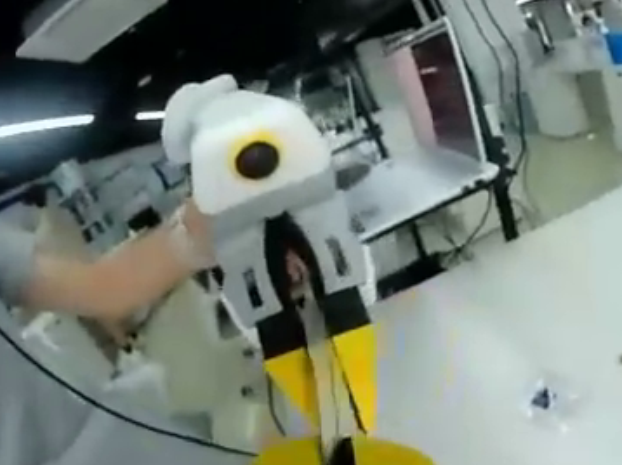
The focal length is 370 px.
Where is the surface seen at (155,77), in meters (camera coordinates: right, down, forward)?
(-1.798, -1.818, 3.721)

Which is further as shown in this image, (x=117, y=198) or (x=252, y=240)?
(x=117, y=198)

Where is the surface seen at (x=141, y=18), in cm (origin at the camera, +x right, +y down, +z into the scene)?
(-140.5, -178.5, 242.2)

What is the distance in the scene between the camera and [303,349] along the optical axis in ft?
0.532

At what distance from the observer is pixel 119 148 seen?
400.0 cm

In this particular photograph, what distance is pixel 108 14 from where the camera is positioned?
208.4cm

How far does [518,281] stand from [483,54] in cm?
400.2

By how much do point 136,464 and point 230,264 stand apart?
22.6 cm

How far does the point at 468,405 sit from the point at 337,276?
10.05 inches

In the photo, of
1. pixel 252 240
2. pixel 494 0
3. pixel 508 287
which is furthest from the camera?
pixel 494 0

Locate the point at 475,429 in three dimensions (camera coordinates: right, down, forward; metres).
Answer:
(0.157, 0.189, 0.294)

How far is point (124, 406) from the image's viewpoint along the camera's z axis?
293 mm

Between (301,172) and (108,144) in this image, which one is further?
(108,144)

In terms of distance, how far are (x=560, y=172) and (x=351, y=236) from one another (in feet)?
9.070

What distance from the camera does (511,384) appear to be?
0.319 m

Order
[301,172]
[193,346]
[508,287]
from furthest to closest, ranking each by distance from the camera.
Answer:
1. [193,346]
2. [508,287]
3. [301,172]

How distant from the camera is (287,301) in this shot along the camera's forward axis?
0.597 feet

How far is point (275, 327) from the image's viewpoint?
0.566ft

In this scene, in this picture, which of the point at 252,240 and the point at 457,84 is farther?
the point at 457,84

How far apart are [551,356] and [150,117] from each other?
4.501m

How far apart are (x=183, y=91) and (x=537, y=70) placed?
12.259ft

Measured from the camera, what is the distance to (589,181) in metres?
1.928

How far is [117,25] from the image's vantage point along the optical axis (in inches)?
90.93
